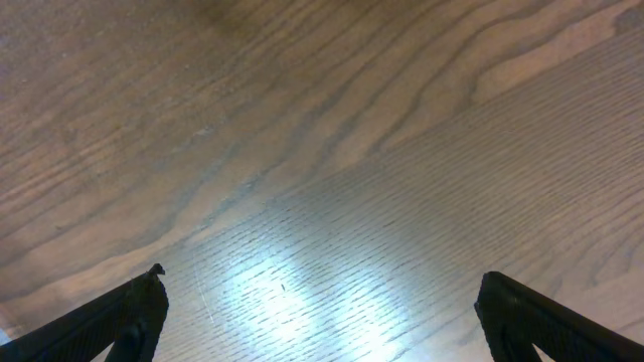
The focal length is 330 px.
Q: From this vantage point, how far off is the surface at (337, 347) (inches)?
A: Roughly 10.2 inches.
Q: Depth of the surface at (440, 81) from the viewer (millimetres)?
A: Roughly 214 millimetres.
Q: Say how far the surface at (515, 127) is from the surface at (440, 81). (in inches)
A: It's about 2.5 inches.
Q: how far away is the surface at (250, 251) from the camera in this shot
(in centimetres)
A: Roughly 23.5 centimetres.
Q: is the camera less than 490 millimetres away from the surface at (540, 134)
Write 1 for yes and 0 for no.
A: 1
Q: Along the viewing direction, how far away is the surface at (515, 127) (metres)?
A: It's roughly 0.224 metres from the lens.
